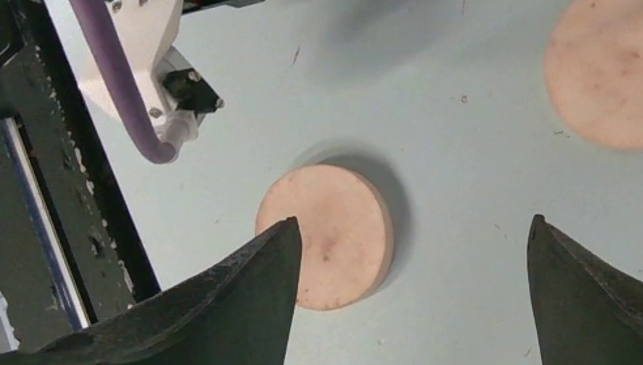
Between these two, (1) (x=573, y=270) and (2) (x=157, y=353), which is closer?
(2) (x=157, y=353)

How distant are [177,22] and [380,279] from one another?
0.174 metres

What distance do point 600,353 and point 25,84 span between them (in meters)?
0.496

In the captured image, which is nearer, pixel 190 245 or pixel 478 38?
pixel 478 38

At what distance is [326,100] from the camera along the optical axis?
1.171 feet

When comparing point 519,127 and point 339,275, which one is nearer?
point 519,127

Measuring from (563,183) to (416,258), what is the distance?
0.094 metres

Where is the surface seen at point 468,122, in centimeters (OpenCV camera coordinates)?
(8.4, -3.4, 31.2)

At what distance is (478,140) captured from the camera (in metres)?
0.309

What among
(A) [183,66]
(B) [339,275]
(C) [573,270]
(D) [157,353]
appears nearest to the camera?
(D) [157,353]

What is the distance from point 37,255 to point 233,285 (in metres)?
0.418

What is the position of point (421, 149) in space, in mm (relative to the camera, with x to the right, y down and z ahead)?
(59, -19, 326)

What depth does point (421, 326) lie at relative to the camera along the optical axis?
0.323 meters

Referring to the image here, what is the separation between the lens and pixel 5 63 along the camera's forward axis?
1.625 ft

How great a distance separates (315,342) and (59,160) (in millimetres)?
250

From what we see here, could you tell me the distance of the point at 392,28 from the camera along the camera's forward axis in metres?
0.336

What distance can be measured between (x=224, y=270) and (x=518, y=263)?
226 mm

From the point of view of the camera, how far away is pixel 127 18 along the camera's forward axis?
284 millimetres

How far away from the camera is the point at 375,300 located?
0.337m

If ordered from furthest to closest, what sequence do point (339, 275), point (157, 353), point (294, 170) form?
1. point (294, 170)
2. point (339, 275)
3. point (157, 353)

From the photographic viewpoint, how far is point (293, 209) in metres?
0.350

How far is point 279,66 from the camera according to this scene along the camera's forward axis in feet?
1.227

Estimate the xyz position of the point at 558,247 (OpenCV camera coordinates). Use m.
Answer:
(0.050, 0.014, 0.113)
